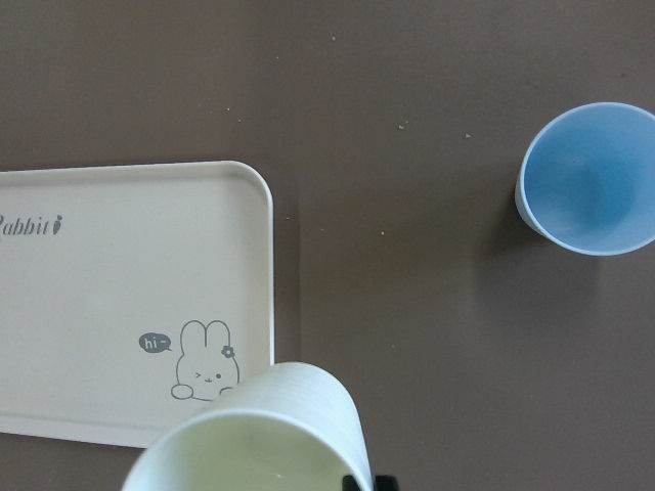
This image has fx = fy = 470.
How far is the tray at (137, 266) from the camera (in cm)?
37.8
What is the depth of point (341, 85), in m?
0.347
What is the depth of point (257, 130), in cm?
36.1
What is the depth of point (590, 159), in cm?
30.1
